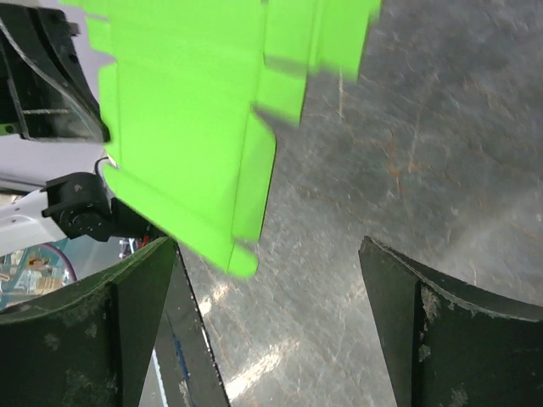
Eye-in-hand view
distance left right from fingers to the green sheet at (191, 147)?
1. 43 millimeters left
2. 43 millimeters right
1
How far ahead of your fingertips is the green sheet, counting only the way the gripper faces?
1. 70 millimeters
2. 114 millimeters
1
